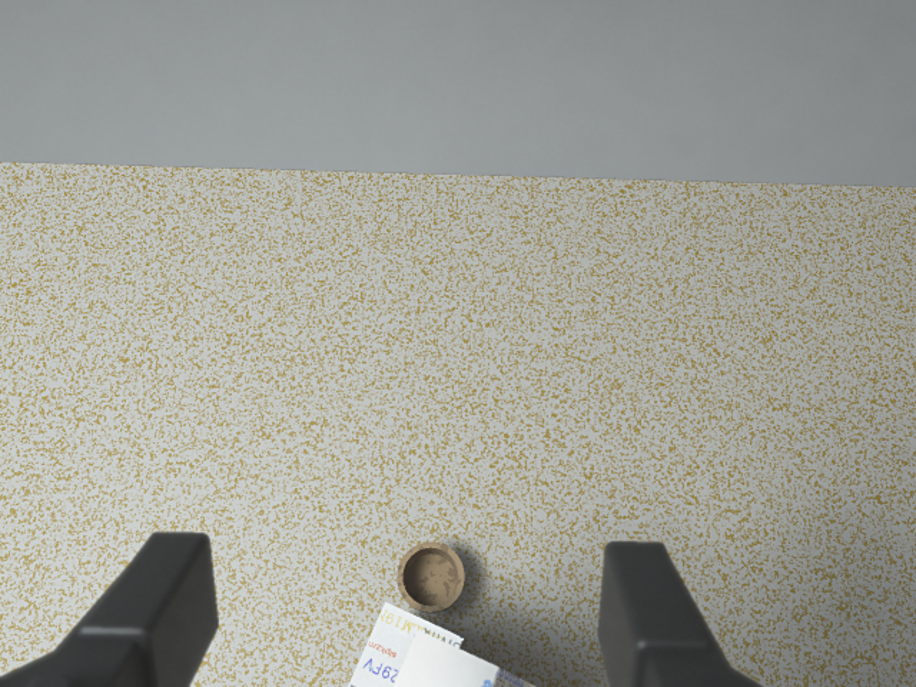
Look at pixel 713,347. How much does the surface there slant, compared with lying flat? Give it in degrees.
Approx. 0 degrees

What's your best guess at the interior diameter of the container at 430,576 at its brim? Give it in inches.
Approx. 1.1 in

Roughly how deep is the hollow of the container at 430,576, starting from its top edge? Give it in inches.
Approx. 0.8 in

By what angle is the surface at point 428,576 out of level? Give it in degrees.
Approx. 0 degrees

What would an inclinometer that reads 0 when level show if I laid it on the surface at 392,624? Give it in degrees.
Approx. 0 degrees

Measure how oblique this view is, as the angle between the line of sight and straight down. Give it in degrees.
Approx. 23 degrees

